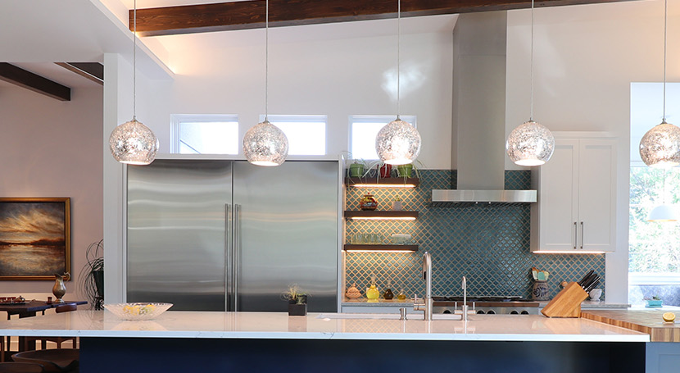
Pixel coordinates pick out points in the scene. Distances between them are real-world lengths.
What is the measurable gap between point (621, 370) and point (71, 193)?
790 cm

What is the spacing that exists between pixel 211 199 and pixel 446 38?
9.02ft

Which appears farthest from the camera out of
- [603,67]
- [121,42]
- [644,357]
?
[603,67]

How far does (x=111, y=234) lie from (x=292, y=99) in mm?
2099

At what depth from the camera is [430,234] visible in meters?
6.38

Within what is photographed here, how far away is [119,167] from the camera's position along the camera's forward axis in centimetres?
582

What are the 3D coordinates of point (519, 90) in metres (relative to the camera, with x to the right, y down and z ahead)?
(1.75, -0.92, 6.54)

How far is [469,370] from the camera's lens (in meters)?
3.47

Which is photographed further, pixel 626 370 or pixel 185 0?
pixel 185 0

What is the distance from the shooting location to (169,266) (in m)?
5.68

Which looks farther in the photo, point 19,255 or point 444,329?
point 19,255

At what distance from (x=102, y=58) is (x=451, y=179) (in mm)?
3297

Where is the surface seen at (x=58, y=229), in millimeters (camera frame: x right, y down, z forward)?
(-3798, 602, 9257)

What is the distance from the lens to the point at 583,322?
3598 mm

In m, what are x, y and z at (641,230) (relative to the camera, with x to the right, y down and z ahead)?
(4.09, 0.60, 8.93)

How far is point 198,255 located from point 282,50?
2.22 m

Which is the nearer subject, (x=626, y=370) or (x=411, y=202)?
(x=626, y=370)

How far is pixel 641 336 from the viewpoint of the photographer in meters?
3.04

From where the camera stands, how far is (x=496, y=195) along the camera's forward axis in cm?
595

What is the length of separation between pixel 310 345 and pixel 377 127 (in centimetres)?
342

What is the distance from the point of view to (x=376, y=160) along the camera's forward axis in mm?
6353

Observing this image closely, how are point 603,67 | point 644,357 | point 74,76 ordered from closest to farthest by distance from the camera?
point 644,357 → point 603,67 → point 74,76

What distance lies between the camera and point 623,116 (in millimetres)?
6418
